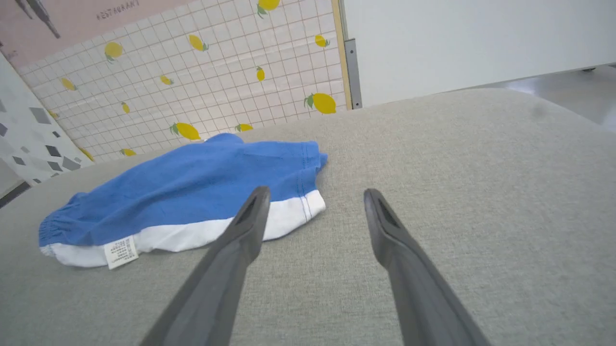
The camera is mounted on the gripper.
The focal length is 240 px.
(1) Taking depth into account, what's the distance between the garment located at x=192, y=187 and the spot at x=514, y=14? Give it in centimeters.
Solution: Roughly 121.5 centimeters in a straight line.
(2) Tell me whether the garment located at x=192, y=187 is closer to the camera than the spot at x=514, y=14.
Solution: Yes
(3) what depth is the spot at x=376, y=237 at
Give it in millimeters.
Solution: Around 88 millimeters.
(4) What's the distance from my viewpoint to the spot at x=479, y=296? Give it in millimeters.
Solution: About 145 millimeters.
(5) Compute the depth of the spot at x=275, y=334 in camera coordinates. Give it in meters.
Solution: 0.155 meters, roughly.
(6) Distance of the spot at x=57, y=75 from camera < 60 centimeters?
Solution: No
